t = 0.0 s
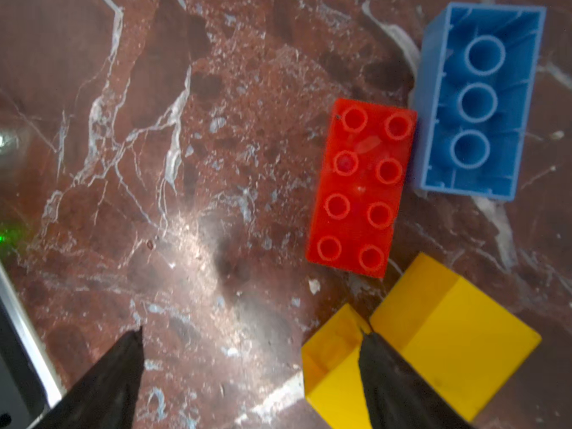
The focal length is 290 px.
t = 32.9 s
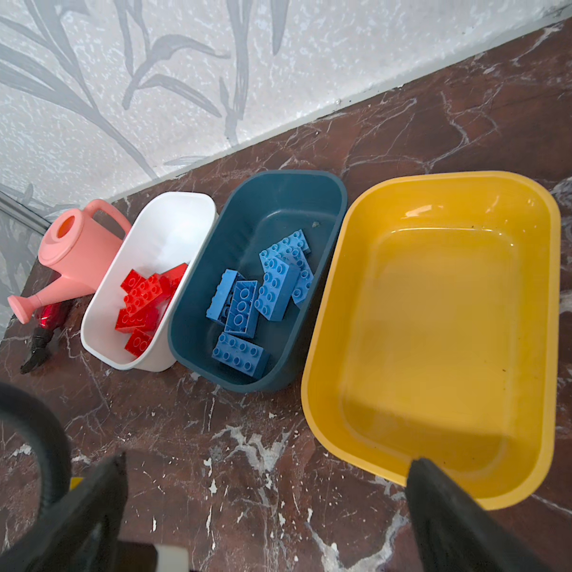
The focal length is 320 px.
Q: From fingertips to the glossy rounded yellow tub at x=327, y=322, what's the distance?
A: 21.0 centimetres.
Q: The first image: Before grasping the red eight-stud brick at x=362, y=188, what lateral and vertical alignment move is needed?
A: Right by 4.7 centimetres, up by 3.4 centimetres.
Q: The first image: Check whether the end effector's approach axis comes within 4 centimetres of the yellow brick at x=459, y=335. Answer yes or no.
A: No.
